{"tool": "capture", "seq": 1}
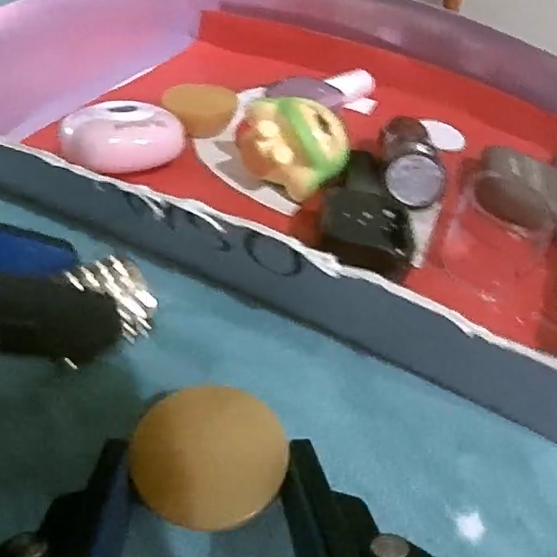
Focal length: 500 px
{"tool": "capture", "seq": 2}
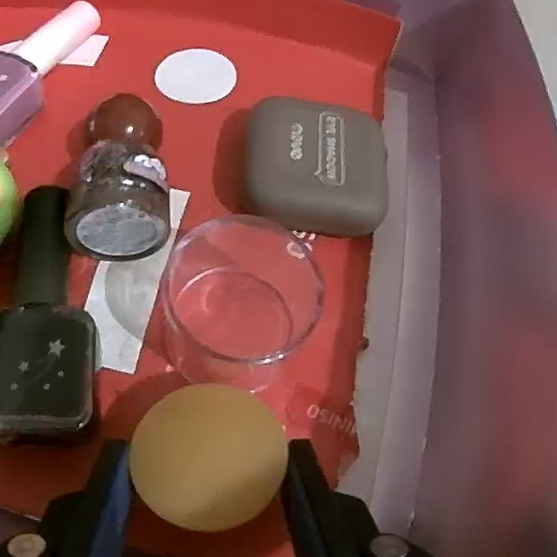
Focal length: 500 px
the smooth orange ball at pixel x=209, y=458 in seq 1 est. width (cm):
3.8
